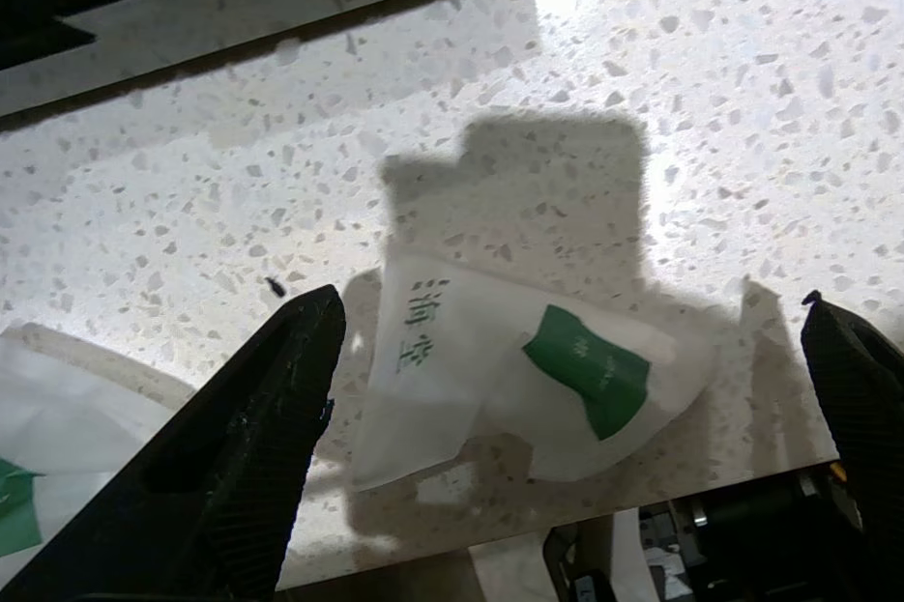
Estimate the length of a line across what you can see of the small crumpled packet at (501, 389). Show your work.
Real span ≈ 6.7 cm
Endpoints: (372, 367), (674, 419)
Span in pixels = √((674 − 372)² + (419 − 367)²) = 306 px
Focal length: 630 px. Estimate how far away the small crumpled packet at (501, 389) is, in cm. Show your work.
Depth = focal length × real span ÷ span in pixels = 630 × 6.7 ÷ 306 = 13.8 cm
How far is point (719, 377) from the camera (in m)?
0.167
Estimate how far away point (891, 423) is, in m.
0.097
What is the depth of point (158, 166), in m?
0.166
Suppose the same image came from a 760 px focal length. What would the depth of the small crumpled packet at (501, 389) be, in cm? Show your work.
Depth = focal length × real span ÷ span in pixels = 760 × 6.7 ÷ 306 = 16.6 cm
